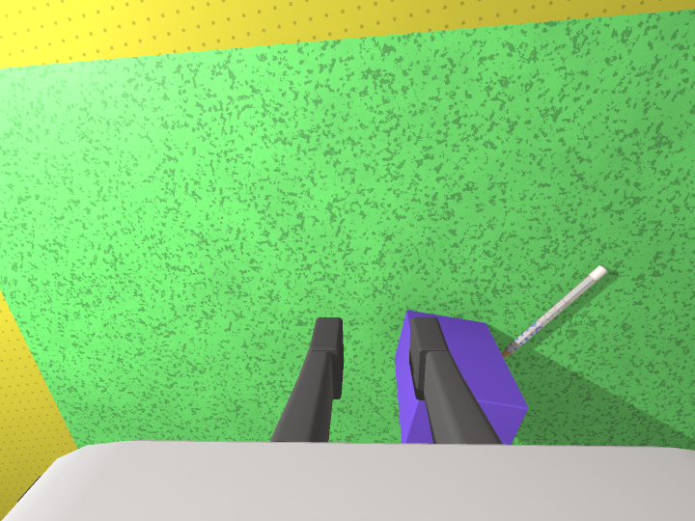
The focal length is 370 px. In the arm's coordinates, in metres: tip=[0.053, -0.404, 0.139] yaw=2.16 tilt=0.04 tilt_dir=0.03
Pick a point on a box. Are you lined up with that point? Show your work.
Box: pixel (476, 371)
Where the gripper would land: (373, 204)
Offset right in the picture ≈ 0.066 m
Offset up in the picture ≈ -0.096 m
Picture right, in the arm's axes = (cos(yaw), sin(yaw)) = (cos(2.16), sin(2.16)) = (-0.556, 0.831)
Picture up, in the arm's axes = (-sin(yaw), cos(yaw)) = (-0.831, -0.556)
Move = offset right * picture right + offset up * picture up = 0.066 * (-0.556, 0.831) + (-0.096) * (-0.831, -0.556) = (0.043, 0.108) m
New position = tip + move = (0.053, -0.404) + (0.043, 0.108) = (0.096, -0.296) m
Length of the move = sqrt(0.043^2 + 0.108^2) = 0.116 m
Lined up (within 0.02 m)? 0.116 >= 0.02, so no
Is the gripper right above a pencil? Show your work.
Pencil: pixel (555, 310)
Where the gripper would land: (373, 204)
Offset right in the picture ≈ 0.140 m
Offset up in the picture ≈ -0.085 m
Picture right, in the arm's axes = (cos(yaw), sin(yaw)) = (cos(2.16), sin(2.16)) = (-0.556, 0.831)
Picture up, in the arm's axes = (-sin(yaw), cos(yaw)) = (-0.831, -0.556)
Move = offset right * picture right + offset up * picture up = 0.140 * (-0.556, 0.831) + (-0.085) * (-0.831, -0.556) = (-0.007, 0.164) m
New position = tip + move = (0.053, -0.404) + (-0.007, 0.164) = (0.046, -0.240) m
Length of the move = sqrt((-0.007)^2 + 0.164^2) = 0.164 m
Lined up (within 0.02 m)? 0.164 >= 0.02, so no
